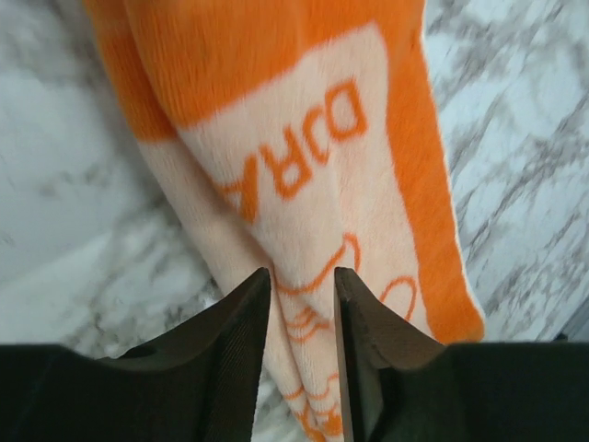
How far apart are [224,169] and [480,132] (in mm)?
249

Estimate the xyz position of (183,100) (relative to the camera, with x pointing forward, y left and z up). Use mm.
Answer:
(134, 36, 40)

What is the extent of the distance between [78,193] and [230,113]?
6.9cm

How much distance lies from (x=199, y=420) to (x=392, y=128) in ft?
0.633

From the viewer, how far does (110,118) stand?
6.37 inches

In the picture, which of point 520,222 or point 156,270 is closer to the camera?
point 156,270

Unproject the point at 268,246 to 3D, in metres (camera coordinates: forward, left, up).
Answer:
(0.175, 0.011, -0.011)

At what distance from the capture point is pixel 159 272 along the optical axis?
0.191 m

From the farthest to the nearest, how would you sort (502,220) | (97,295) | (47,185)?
(502,220), (97,295), (47,185)

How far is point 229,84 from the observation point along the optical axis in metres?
0.147

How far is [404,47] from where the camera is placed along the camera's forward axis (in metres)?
0.212

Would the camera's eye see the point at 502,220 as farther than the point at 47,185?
Yes

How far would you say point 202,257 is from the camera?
0.662 feet

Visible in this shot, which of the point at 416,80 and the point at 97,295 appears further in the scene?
the point at 416,80

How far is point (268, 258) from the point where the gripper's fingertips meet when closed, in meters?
0.049

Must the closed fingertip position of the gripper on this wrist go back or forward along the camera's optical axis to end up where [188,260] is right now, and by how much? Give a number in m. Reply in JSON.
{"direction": "forward", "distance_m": 0.049}

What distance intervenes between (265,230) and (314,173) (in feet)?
0.115

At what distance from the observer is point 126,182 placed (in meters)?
0.172

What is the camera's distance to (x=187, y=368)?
6.2cm

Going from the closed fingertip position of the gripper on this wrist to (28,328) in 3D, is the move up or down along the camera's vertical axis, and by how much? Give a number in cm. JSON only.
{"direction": "down", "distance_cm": 2.3}

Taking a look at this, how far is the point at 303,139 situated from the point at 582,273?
2.039 ft

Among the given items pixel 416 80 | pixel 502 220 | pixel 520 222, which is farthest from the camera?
pixel 520 222

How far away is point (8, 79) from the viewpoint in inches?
5.56

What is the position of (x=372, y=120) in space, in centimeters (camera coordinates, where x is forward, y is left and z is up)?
(20.5, -4.1, 5.2)

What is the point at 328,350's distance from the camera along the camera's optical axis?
235 millimetres

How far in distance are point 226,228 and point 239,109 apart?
0.053 metres

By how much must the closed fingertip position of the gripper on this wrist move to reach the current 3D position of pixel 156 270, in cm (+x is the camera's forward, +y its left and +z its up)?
(4.1, 6.7, -0.3)
